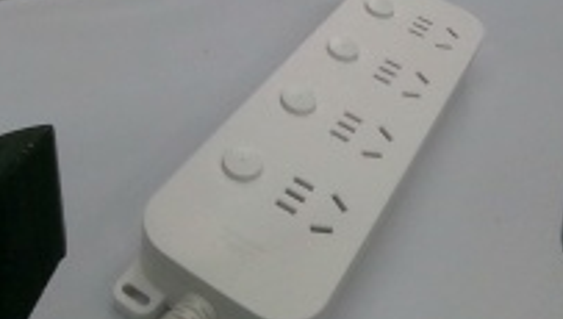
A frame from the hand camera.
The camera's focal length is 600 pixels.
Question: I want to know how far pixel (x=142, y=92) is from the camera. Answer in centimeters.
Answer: approximately 27.5 cm

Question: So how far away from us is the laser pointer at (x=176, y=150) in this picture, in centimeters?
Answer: no laser pointer in this image

